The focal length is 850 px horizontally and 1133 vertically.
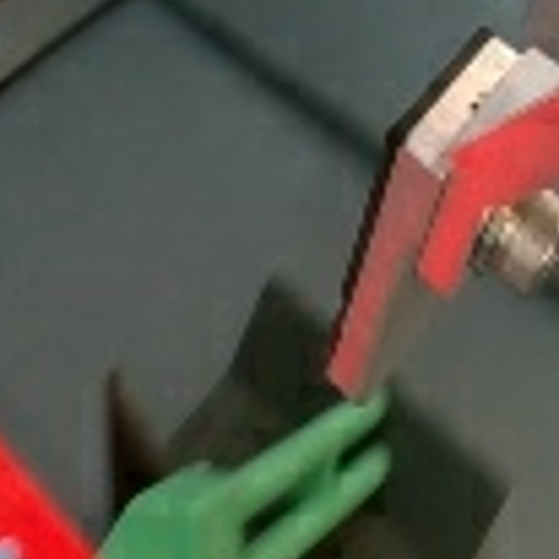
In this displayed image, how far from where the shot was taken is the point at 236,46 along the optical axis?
1.753 feet

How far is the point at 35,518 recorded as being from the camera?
30.0 cm

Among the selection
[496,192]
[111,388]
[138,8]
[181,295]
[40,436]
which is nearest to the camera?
[496,192]

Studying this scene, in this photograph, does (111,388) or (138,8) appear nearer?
(111,388)

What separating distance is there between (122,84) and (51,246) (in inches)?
4.31

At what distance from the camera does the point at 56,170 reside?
1.525ft

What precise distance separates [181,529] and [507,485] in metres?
0.165

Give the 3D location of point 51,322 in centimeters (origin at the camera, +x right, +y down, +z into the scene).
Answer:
(-11.3, 1.6, 41.0)

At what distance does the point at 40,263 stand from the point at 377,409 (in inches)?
7.12

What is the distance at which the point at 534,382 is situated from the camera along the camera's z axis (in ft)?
1.412

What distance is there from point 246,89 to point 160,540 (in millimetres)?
315

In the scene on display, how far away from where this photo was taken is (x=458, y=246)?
0.115m

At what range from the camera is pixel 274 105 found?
51.5cm

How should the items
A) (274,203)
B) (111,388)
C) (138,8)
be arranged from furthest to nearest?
(138,8)
(274,203)
(111,388)

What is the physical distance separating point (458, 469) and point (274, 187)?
171mm

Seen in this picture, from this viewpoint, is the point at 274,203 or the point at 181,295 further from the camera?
the point at 274,203

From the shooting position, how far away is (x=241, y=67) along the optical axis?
531 millimetres

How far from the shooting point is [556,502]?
0.397m

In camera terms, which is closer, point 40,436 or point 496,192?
point 496,192

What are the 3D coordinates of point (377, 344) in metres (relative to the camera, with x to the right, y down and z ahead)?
(0.014, 0.007, 0.132)

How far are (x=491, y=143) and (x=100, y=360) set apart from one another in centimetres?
31.9

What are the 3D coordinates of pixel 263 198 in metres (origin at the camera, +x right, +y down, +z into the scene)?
(-0.011, -0.033, 0.474)

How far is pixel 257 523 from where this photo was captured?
1.115 ft
